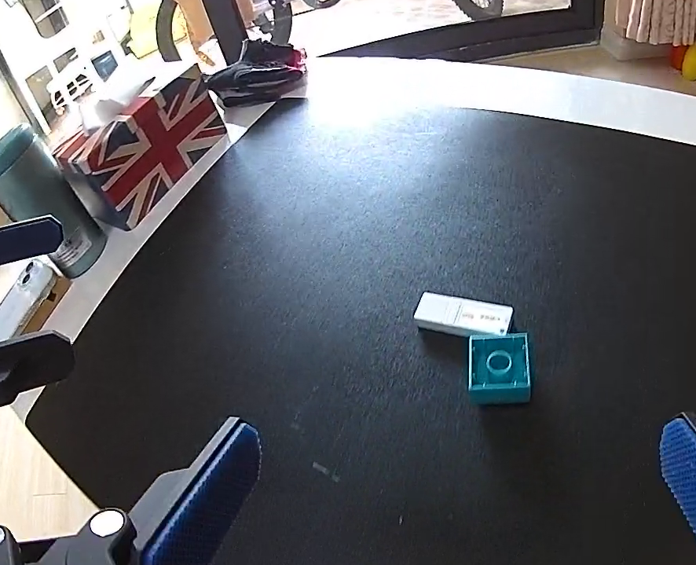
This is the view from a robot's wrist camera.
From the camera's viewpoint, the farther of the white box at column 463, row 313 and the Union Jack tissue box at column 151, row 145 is the Union Jack tissue box.
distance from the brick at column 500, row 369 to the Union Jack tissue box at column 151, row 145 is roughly 39.8 cm
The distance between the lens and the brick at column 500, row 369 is 24.0 cm.
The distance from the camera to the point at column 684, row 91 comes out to 102.8 cm.
